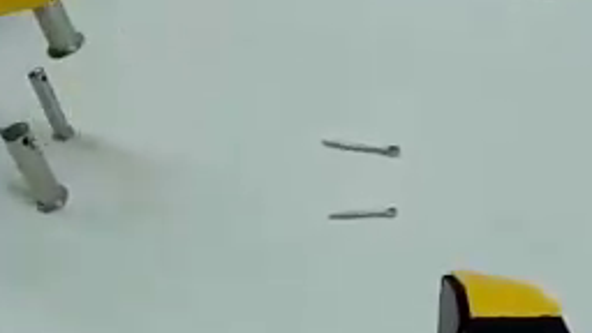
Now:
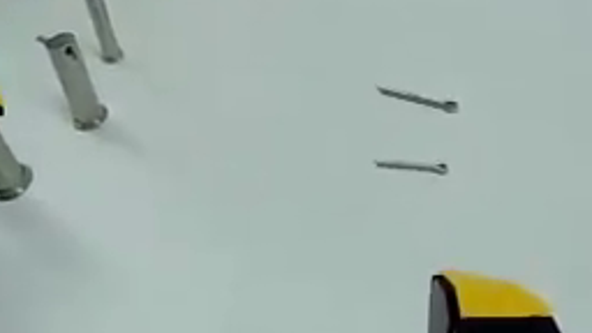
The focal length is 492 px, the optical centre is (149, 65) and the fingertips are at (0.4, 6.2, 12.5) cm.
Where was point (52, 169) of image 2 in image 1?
[18, 255]
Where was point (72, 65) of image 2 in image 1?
[30, 154]
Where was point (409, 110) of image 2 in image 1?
[354, 159]
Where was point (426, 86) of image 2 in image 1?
[369, 134]
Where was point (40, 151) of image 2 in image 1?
[5, 237]
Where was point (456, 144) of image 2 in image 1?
[404, 184]
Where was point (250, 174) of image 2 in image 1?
[213, 240]
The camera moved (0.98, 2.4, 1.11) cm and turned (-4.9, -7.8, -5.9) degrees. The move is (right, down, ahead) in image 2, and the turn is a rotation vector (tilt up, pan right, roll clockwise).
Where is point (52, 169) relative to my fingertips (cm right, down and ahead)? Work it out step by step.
Match in image 1: (18, 255)
Lens distortion: too large to triangulate
Depth ~ 30.0 cm
Right of the camera ~ -6.1 cm
Down from the camera ~ 6.6 cm
From the fingertips = (right, down, depth) - fingertips = (-6.1, 6.6, 30.0) - (0.4, 6.2, 12.5) = (-6.5, 0.4, 17.5) cm
Is that point where the fingertips would close? no
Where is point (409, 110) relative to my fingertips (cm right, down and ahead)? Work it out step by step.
Match in image 1: (354, 159)
Lens distortion: too large to triangulate
Depth ~ 26.4 cm
Right of the camera ~ 15.5 cm
Down from the camera ~ 2.7 cm
From the fingertips = (right, down, depth) - fingertips = (15.5, 2.7, 26.4) - (0.4, 6.2, 12.5) = (15.1, -3.5, 13.9) cm
Is that point where the fingertips would close? no
